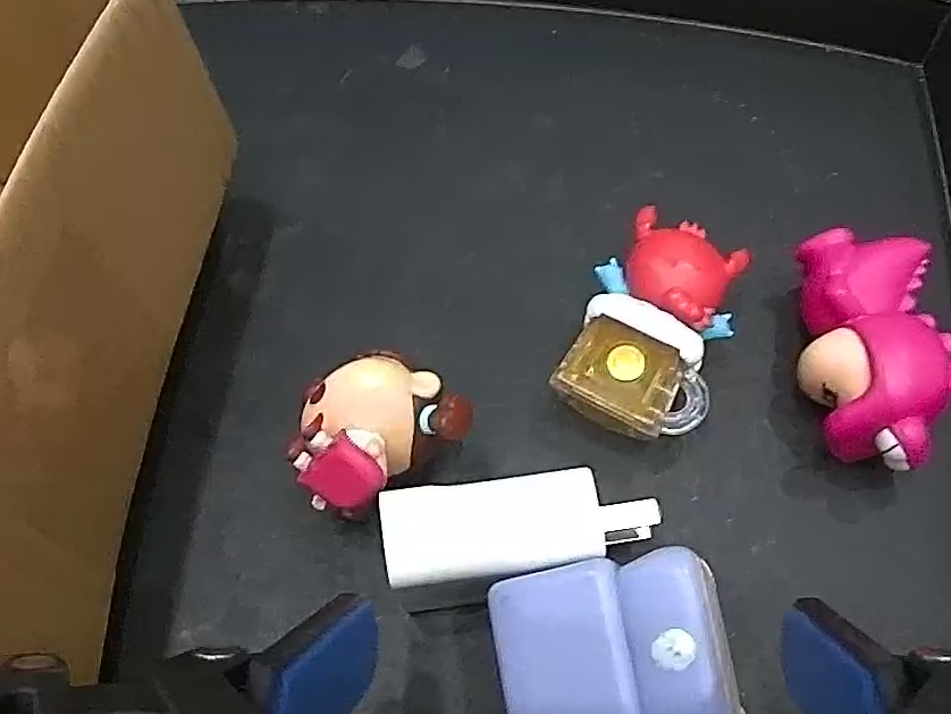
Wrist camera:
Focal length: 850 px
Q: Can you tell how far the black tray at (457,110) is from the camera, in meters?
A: 0.266 m
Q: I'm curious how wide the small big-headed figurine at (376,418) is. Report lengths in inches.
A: 1.1 in
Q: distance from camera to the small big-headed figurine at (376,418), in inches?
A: 7.4 in
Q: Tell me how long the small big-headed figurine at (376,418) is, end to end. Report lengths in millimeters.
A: 41 mm
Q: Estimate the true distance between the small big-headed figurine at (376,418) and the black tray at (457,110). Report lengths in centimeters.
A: 12.7 cm
